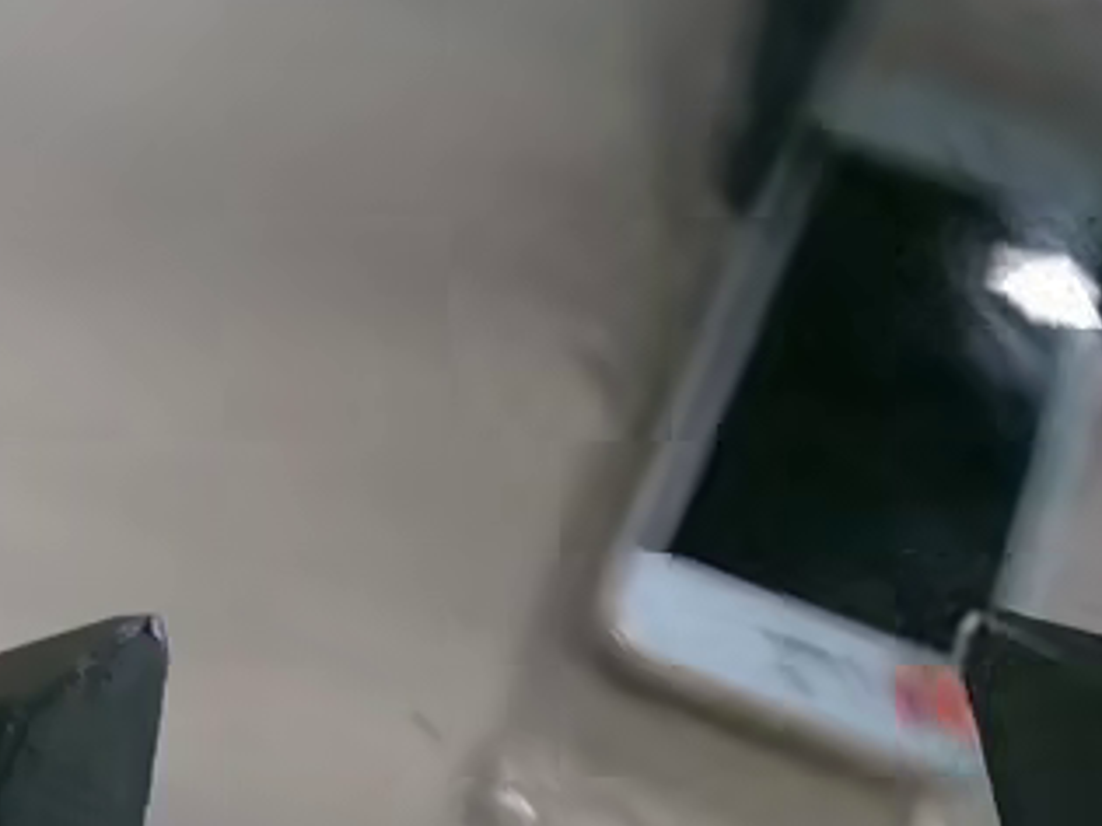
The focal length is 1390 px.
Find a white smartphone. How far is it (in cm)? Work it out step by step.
Pixel: (893, 383)
Opposite edges: (698, 350), (1067, 491)
Apparent size = √((1067 − 698)² + (491 − 350)²) = 395 px
True size ≈ 6.1 cm
Depth = focal length × true size ÷ apparent size = 1390 × 6.1 ÷ 395 = 21.5 cm
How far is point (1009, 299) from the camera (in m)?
0.23
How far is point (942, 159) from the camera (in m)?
0.24
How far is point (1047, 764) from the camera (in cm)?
8.9
